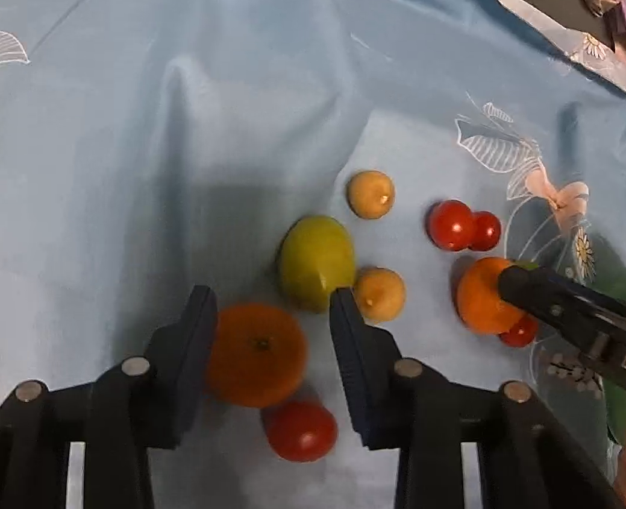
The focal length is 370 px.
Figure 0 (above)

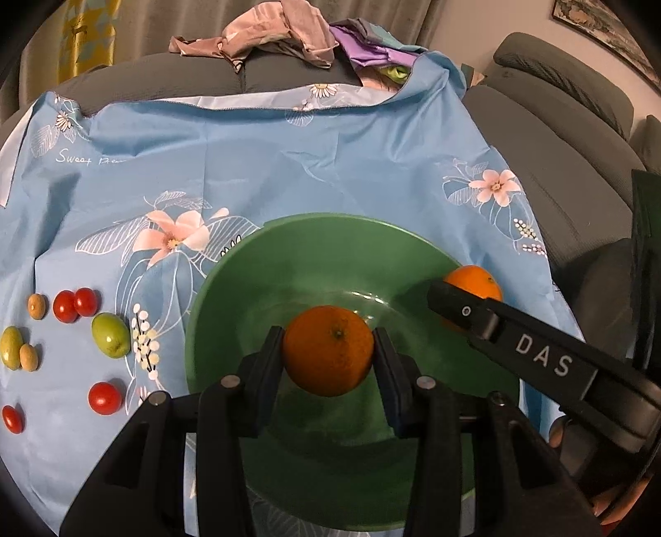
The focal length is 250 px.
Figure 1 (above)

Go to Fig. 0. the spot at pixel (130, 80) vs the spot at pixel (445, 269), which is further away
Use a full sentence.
When the spot at pixel (130, 80) and the spot at pixel (445, 269) are compared by camera distance, the farther is the spot at pixel (445, 269).
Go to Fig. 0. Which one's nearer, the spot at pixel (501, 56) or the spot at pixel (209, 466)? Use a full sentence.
Between the spot at pixel (501, 56) and the spot at pixel (209, 466), the one that comes first in depth is the spot at pixel (209, 466).
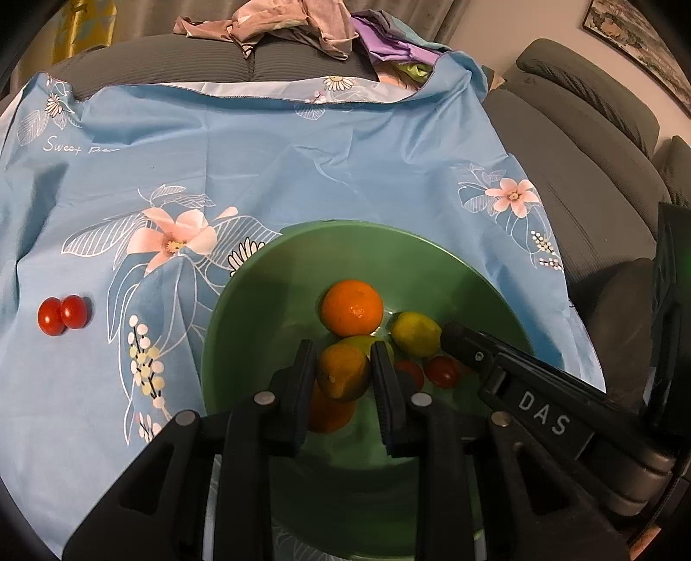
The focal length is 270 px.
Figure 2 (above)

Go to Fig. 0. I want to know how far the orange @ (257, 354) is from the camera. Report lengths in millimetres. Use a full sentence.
The distance from the camera to the orange @ (257, 354) is 128 millimeters.
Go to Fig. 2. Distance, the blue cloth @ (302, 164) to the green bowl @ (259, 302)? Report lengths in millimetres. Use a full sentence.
The actual distance between the blue cloth @ (302, 164) and the green bowl @ (259, 302) is close to 240 millimeters.
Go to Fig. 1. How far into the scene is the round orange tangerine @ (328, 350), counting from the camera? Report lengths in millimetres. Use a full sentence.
In camera coordinates, the round orange tangerine @ (328, 350) has a depth of 97 millimeters.
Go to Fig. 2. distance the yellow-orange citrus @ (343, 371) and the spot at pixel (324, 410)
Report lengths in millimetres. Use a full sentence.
The vector from the yellow-orange citrus @ (343, 371) to the spot at pixel (324, 410) has a length of 39 millimeters.
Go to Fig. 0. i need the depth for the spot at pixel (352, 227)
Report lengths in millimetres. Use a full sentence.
The range from the camera to the spot at pixel (352, 227) is 206 millimeters.
